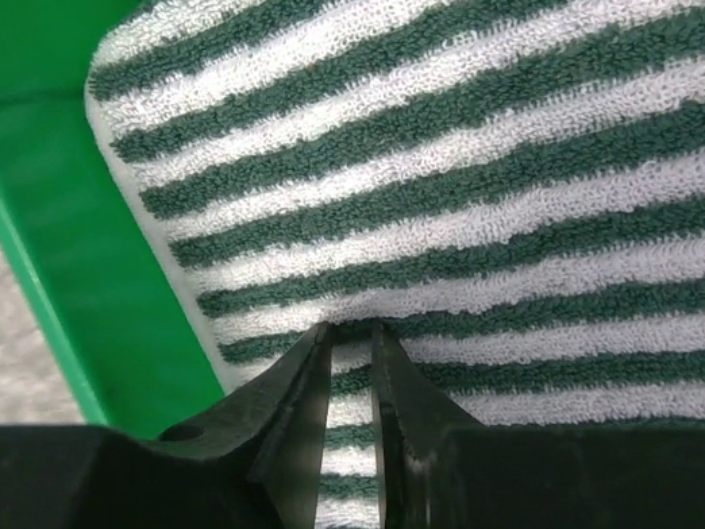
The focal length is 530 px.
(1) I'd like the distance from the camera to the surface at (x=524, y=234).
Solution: The camera is 115 mm from the surface at (x=524, y=234).
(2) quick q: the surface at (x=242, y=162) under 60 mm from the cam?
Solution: No
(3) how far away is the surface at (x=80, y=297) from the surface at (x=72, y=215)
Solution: Roughly 21 mm in a straight line.
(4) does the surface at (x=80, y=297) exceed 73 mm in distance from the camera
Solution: Yes
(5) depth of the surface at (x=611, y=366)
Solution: Looks like 117 mm.
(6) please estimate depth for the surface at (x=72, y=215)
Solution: It's roughly 133 mm from the lens.
